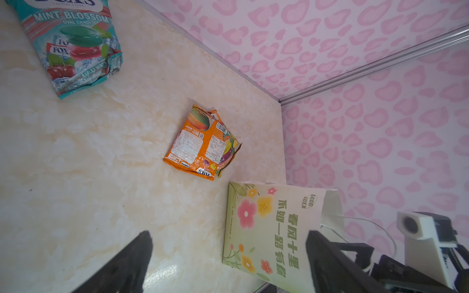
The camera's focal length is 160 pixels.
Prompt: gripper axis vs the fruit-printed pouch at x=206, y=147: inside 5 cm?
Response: No

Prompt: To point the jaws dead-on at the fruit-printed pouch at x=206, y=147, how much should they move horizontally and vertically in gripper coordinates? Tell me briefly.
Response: It's 5.2 cm to the left and 9.9 cm down.

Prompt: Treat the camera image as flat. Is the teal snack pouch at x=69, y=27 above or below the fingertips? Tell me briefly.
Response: In the camera image, the teal snack pouch at x=69, y=27 is above the fingertips.

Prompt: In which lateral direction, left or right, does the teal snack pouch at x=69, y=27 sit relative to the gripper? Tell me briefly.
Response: I'd say left.

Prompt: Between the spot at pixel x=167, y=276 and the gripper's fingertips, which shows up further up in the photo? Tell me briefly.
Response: In the photo, the gripper's fingertips appear further up.

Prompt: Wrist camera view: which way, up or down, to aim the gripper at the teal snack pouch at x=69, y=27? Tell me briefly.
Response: Up from the camera's view.

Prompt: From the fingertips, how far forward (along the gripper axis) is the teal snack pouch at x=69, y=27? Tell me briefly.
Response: 25.0 cm ahead.

